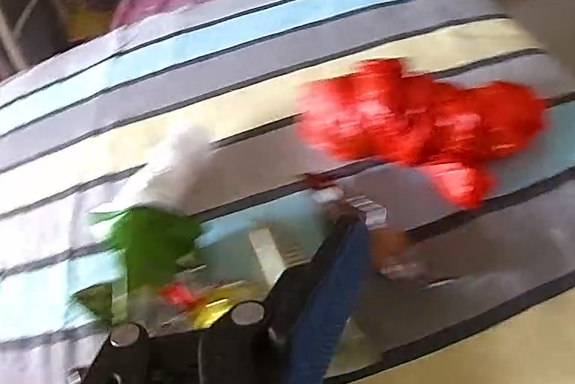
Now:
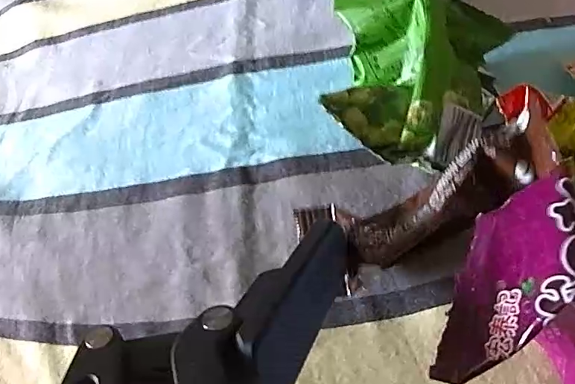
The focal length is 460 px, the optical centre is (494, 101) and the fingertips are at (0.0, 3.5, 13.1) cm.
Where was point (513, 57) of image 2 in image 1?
[226, 237]
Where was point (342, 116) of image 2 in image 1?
[88, 305]
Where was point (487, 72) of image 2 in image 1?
[187, 260]
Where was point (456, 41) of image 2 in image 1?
[161, 238]
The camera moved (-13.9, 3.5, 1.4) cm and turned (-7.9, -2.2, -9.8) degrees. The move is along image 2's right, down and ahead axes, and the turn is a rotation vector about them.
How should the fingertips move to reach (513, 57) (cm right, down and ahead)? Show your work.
Match in image 1: (226, 237)
Lens distortion: too large to triangulate
Estimated depth: about 18.8 cm
Right of the camera = (x - centre x) * depth / focal length = (513 - 494) * 18.8 / 460 = 0.8 cm
Down from the camera = (y - centre y) * depth / focal length = (57 - 101) * 18.8 / 460 = -1.8 cm
From the fingertips = (right, down, depth) - fingertips = (0.8, -1.8, 18.8) - (0.0, 3.5, 13.1) = (0.8, -5.3, 5.7) cm
Between the fingers? no
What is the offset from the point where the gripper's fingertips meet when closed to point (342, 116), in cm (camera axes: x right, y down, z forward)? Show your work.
Match in image 1: (88, 305)
Lens distortion: too large to triangulate
Estimated depth: about 12.2 cm
Right of the camera: about -4.2 cm
Down from the camera: about 0.4 cm
From the fingertips = (right, down, depth) - fingertips = (-4.2, 0.4, 12.2) - (0.0, 3.5, 13.1) = (-4.2, -3.1, -0.9) cm
Between the fingers? no
